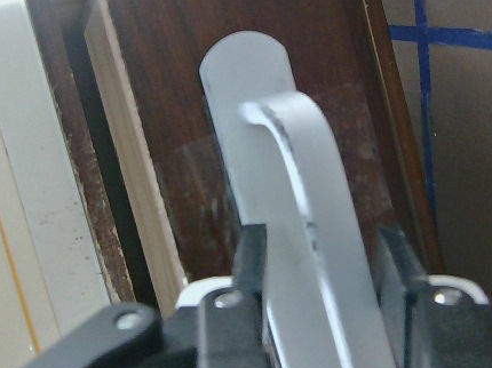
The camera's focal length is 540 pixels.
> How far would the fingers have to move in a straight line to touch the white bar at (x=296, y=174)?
0.032 m.
